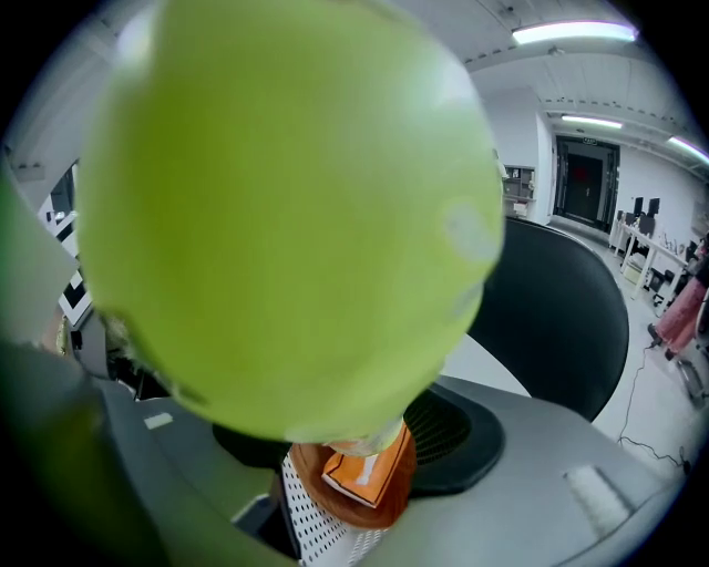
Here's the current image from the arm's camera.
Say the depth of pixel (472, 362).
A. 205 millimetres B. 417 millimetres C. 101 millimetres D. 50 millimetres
A
